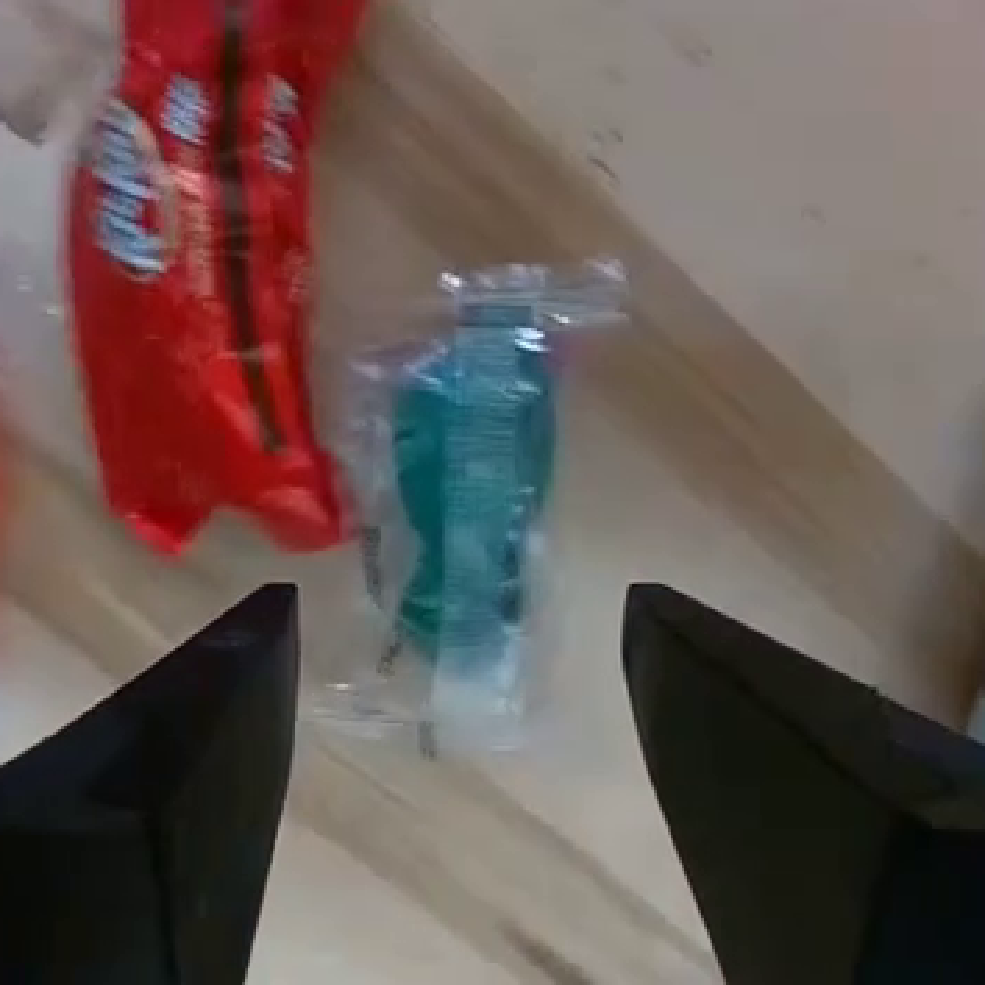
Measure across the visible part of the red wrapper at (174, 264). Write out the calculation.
True span: about 2.7 cm
Endpoints: (69, 261), (311, 270)
Span in the image = sqrt((311 - 69)^2 + (270 - 261)^2) = 242 px
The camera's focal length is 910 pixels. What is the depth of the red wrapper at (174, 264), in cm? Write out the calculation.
Depth = focal length * true span / span in the image = 910 * 2.7 / 242 = 10.2 cm
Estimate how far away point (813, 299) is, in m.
0.115
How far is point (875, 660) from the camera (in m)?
0.128
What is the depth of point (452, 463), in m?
0.116
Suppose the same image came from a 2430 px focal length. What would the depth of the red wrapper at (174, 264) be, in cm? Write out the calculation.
Depth = focal length * true span / span in the image = 2430 * 2.7 / 242 = 27.1 cm
